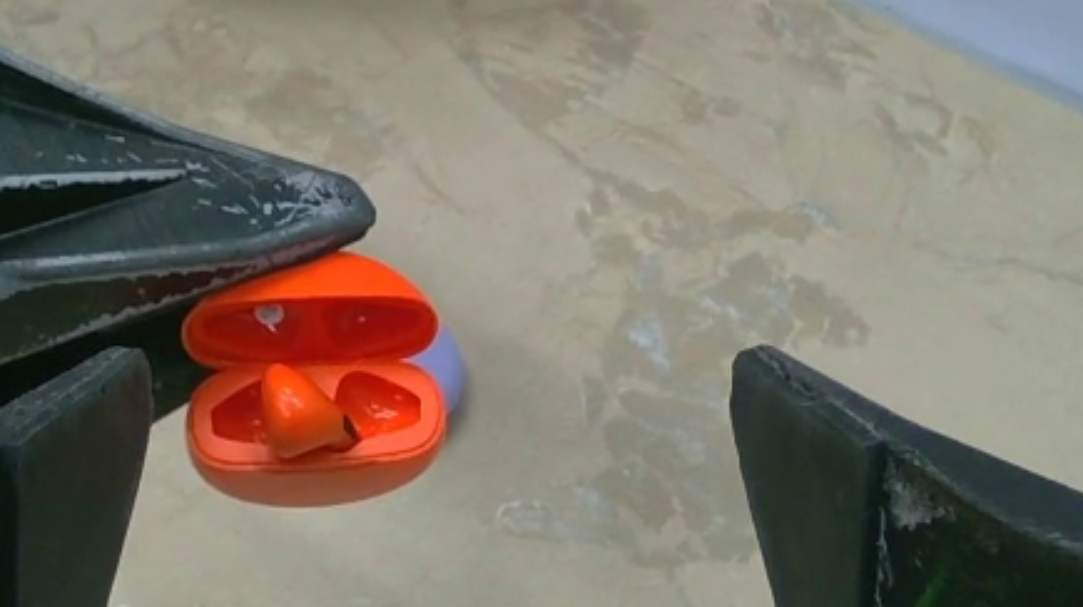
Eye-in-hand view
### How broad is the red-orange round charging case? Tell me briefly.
4.3 centimeters wide.

